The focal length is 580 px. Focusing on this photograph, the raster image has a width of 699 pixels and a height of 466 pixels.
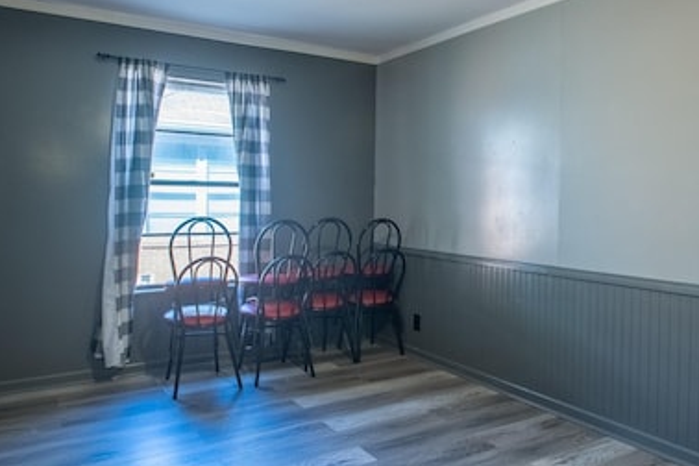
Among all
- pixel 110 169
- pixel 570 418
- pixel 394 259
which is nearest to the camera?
pixel 570 418

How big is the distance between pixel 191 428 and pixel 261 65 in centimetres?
263

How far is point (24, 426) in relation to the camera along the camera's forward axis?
3.21 metres

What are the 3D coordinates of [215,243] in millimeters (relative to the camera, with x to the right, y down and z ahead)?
(-973, 68, 4333)

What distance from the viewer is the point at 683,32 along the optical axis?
2.66 metres

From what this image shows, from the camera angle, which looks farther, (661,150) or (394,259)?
(394,259)

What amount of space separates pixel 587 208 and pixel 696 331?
84 centimetres

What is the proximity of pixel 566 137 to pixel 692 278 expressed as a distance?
40.4 inches

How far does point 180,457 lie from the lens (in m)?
2.85

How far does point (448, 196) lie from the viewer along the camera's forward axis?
13.8 ft

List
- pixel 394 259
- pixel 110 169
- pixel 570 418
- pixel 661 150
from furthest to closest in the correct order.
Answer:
pixel 394 259
pixel 110 169
pixel 570 418
pixel 661 150

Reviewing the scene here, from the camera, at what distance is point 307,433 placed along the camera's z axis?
310cm

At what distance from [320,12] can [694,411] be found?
308 centimetres

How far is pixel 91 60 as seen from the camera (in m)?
3.85

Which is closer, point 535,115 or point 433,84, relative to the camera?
point 535,115

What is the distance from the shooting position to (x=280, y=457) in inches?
111

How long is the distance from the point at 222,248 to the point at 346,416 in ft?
5.50

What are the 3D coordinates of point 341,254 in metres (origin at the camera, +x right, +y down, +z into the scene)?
(-0.05, 0.16, 4.48)

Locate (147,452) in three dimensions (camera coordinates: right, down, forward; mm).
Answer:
(-968, 1051, 2909)

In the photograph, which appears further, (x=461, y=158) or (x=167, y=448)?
(x=461, y=158)

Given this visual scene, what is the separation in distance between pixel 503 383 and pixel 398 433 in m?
0.99

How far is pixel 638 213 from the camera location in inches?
114

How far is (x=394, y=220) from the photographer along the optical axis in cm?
481
